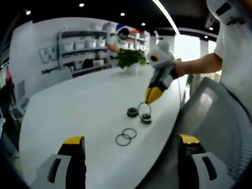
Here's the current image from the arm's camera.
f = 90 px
1. Is the surface at 153,100 or the potted plant located at 128,59 the nearer one? Answer in JSON.
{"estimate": "surface at 153,100"}
2. How far is the surface at 136,149 from where the picture was taken, in mm? No need to be exact. Answer in JSON.
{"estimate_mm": 199}
3. depth from camera for the surface at 143,44
Use mm. No need to be exact. Answer in JSON.
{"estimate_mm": 4009}
4. Work out whether the surface at 191,45 or the surface at 156,80 is the more distant one. Answer in JSON.
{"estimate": "surface at 191,45"}
